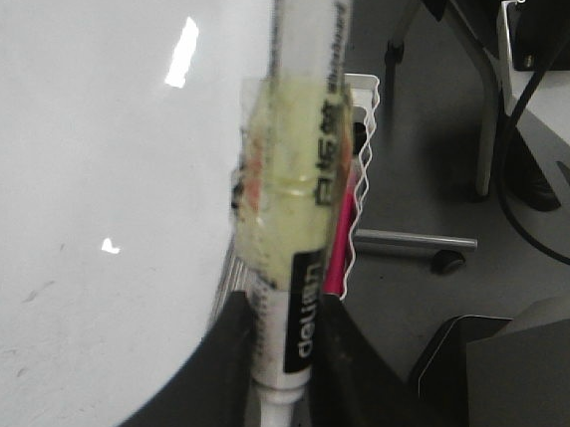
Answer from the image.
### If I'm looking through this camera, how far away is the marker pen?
3.5 inches

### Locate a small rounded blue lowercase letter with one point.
No small rounded blue lowercase letter visible

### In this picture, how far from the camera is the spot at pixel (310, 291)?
3.7 inches

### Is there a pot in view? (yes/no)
No

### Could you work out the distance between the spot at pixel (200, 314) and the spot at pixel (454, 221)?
41.0 inches

